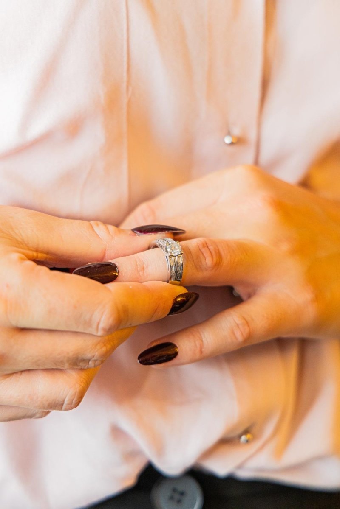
The longest visible dimension of the ring seen at (171, 258) is 2 centimeters.
